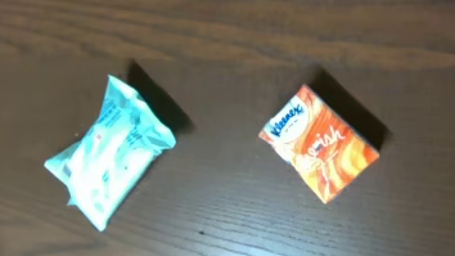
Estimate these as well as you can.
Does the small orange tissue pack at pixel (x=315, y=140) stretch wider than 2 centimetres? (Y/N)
Y.
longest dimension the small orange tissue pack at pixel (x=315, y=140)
6.9 centimetres.
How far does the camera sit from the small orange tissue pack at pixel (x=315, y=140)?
29.4 centimetres.
